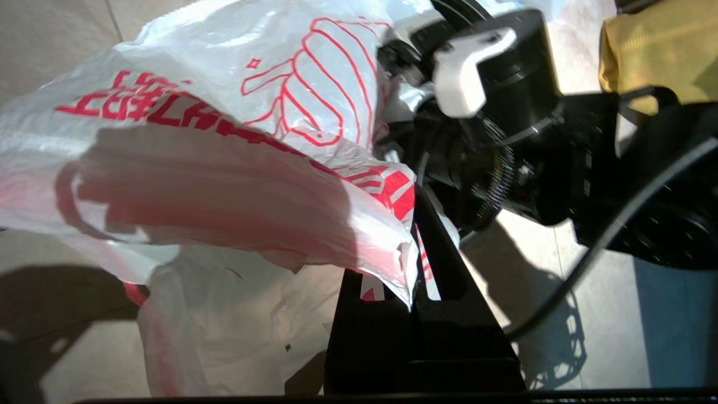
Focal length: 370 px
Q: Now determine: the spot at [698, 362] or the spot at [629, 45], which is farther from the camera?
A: spot at [698, 362]
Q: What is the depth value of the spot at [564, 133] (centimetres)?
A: 19.1
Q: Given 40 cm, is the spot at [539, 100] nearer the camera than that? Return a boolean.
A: true
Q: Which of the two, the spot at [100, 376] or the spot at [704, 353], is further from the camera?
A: spot at [704, 353]
